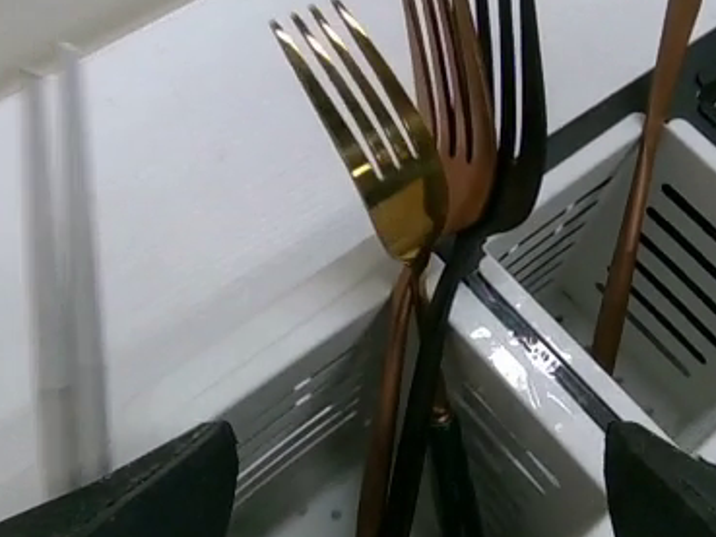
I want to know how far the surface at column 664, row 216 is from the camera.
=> Somewhere near 0.24 m.
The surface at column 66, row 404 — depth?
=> Approximately 0.30 m.
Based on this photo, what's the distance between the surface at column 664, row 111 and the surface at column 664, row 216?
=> It's about 0.04 m.
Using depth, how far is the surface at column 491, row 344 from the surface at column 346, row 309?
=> roughly 0.04 m
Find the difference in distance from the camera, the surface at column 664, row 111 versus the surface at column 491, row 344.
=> 0.04 m farther.
